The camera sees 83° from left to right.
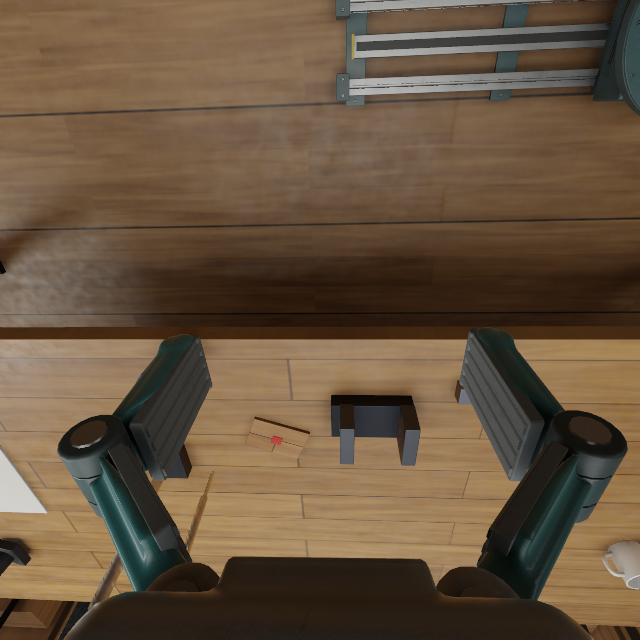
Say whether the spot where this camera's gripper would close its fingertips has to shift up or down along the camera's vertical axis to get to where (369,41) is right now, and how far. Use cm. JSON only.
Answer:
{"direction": "up", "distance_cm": 82.3}

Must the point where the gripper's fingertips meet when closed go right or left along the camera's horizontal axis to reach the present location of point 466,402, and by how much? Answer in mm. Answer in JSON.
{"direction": "right", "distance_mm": 307}

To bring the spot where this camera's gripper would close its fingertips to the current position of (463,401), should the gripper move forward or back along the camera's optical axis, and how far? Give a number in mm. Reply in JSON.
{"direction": "forward", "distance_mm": 626}

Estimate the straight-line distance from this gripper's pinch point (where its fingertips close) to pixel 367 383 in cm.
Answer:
67.1

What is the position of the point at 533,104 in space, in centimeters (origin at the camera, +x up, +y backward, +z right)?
(67.7, -112.5, 67.0)

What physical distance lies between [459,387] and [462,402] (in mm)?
36

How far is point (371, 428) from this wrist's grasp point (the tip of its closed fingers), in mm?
722

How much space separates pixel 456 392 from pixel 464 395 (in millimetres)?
25

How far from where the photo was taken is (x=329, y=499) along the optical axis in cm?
101.7

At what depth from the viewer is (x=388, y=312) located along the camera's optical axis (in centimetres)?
153.9

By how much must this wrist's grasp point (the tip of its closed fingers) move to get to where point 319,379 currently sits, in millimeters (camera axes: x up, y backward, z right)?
(-117, -653, -6)

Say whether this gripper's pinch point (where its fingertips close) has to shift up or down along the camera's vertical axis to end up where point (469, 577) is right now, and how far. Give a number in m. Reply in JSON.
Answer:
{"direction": "down", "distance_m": 0.029}

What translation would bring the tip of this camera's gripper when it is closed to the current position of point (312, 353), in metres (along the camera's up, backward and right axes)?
(-0.056, -0.617, -0.021)

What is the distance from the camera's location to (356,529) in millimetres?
1090

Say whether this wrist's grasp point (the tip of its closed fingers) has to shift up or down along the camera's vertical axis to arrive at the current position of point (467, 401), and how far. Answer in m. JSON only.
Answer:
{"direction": "down", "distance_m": 0.159}

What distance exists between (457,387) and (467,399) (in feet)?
0.10

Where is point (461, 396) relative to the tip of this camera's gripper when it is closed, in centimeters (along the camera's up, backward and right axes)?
(-14.7, -61.9, 29.3)

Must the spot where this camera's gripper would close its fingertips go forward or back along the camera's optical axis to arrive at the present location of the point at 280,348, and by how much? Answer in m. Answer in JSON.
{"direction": "forward", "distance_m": 0.614}

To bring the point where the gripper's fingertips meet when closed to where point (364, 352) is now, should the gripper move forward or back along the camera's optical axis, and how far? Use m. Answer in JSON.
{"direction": "forward", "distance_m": 0.609}

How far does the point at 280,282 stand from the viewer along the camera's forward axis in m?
1.49
